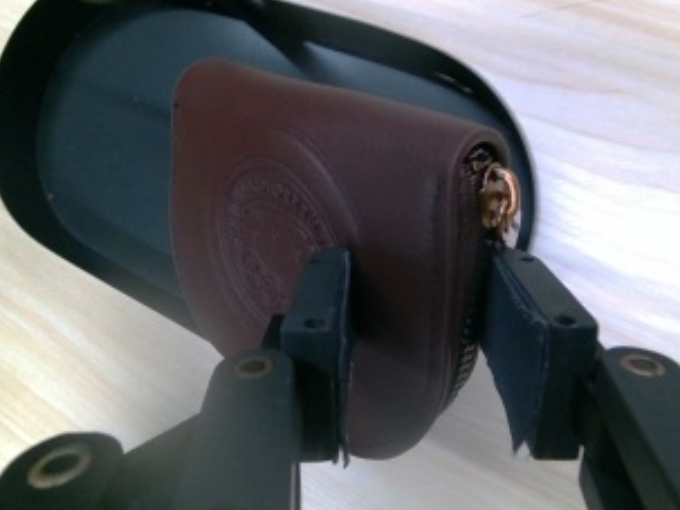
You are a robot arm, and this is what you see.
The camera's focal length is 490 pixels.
How far into the scene is point (355, 468), counting from the camera? Roughly is fine.
approx. 9 inches

How far into the scene is the small brown leather zip pouch at (402, 212), counting from the camera? Roughly is fine.
approx. 3 inches

How far into the scene is point (39, 214), counting from the camera? Roughly is fine.
approx. 11 inches

How far into the scene is point (604, 19), counting from the camera? Roughly is fine.
approx. 8 inches

How far into the scene is point (357, 234), counting from the camera? Roughly is fine.
approx. 4 inches

How far into the scene is point (649, 183), counting from the camera? Roughly is fine.
approx. 7 inches

Estimate the real-world distance between point (39, 214) and the small brown leather zip pouch at (402, 212). Roughly is fine.
approx. 11 inches

Would point (340, 219) be more than 2 inches from the camera in this shot? Answer yes or no.
yes

